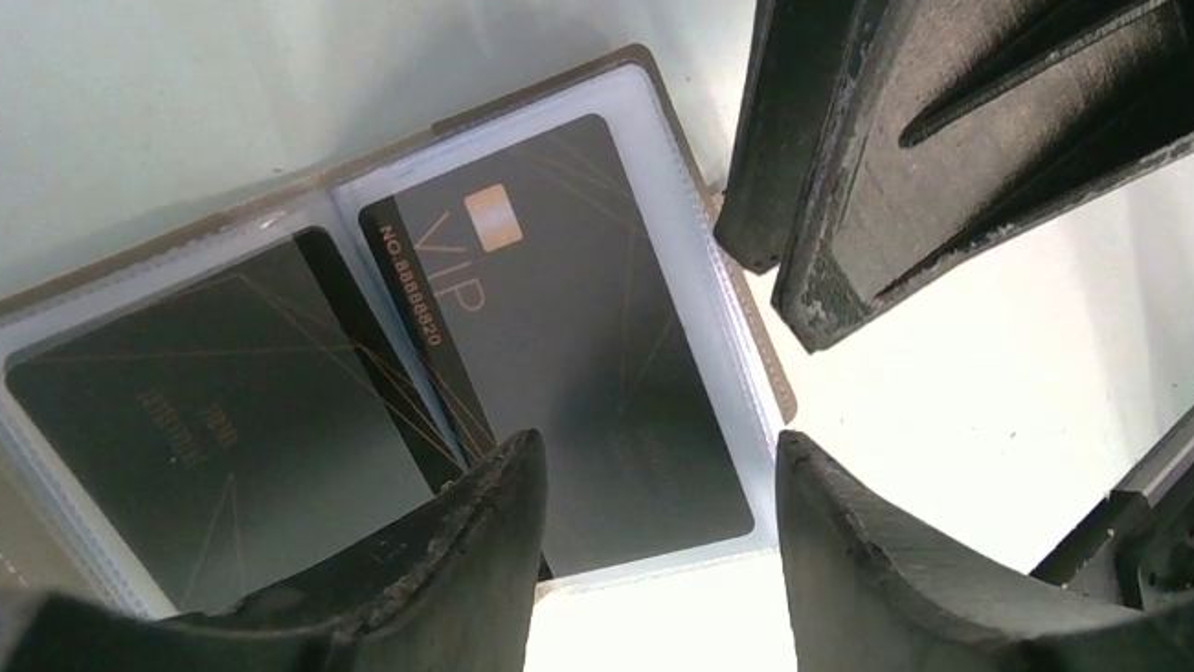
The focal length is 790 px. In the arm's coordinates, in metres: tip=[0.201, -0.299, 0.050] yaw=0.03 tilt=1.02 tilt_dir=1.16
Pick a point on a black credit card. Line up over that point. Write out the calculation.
Black credit card: pixel (540, 320)
Going straight down, the gripper lands at: (655, 448)
Error right in the picture ≈ -0.019 m
Error up in the picture ≈ 0.025 m
Picture right, in the arm's axes = (cos(yaw), sin(yaw)) = (cos(0.03), sin(0.03)) = (1.000, 0.030)
Picture up, in the arm's axes = (-sin(yaw), cos(yaw)) = (-0.030, 1.000)
Move = error right * picture right + error up * picture up = -0.019 * (1.000, 0.030) + 0.025 * (-0.030, 1.000) = (-0.020, 0.024) m
New position = tip + move = (0.201, -0.299) + (-0.020, 0.024) = (0.181, -0.275) m
Length of the move = sqrt((-0.020)^2 + 0.024^2) = 0.031 m
Lined up before the move (within 0.02 m)? 0.031 >= 0.02, so no
